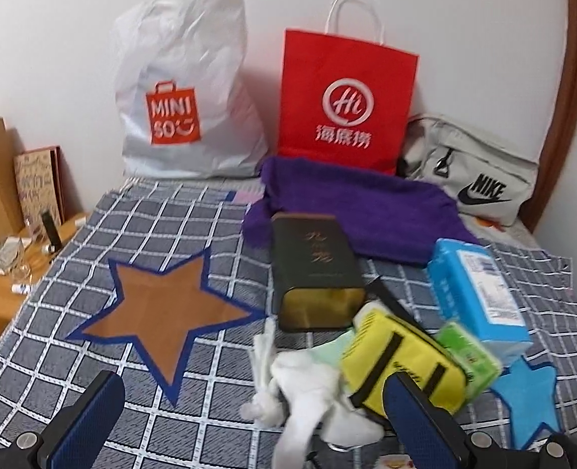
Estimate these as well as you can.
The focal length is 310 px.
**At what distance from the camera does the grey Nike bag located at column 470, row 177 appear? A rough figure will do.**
21 inches.

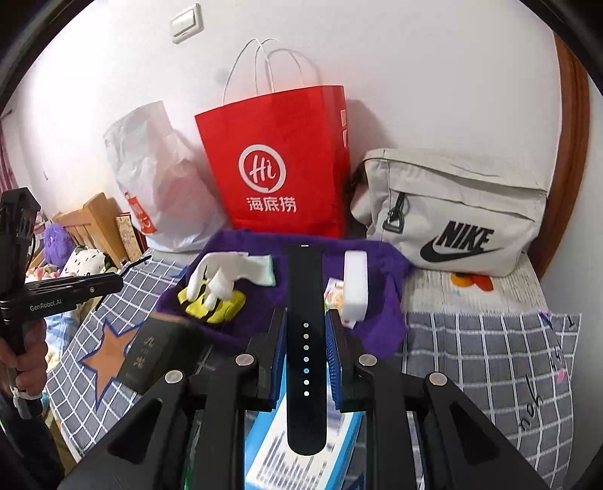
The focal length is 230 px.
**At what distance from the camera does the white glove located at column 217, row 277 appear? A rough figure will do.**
12 inches.

